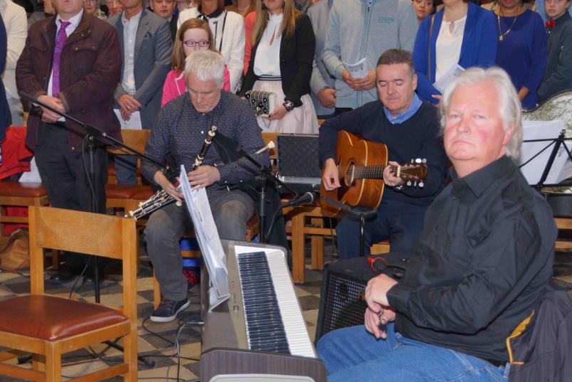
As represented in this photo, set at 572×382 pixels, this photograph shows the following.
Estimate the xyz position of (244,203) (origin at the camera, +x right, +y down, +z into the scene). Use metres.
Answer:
(-0.22, 0.06, 4.31)

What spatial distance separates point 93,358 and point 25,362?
0.31 m

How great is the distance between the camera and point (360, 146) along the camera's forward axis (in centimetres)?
414

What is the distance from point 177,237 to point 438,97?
5.29ft

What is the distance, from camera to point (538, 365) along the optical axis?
194cm

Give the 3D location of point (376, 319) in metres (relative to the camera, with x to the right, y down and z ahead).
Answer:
(0.26, 0.36, 2.32)

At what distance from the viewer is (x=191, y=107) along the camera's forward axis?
4.35m

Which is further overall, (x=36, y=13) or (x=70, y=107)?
(x=36, y=13)

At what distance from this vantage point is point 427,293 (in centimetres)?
206

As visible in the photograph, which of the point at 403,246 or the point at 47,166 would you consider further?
the point at 47,166

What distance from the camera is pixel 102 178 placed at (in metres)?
4.98

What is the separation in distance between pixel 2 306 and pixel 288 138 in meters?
2.34

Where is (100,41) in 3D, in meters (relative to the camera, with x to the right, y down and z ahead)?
(-1.11, -0.89, 4.94)

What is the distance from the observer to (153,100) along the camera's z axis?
5769mm

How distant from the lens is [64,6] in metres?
4.83

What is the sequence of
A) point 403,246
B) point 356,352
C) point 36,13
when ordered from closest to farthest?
1. point 356,352
2. point 403,246
3. point 36,13

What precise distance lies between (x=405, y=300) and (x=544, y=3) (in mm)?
4874

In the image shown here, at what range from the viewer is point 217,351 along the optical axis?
1804 mm

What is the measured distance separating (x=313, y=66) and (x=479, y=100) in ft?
11.6

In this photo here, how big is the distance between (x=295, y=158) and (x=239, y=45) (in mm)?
1092

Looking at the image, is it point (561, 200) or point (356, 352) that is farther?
point (561, 200)

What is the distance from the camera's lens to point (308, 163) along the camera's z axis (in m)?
4.94

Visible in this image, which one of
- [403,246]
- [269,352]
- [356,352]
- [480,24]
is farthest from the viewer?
[480,24]
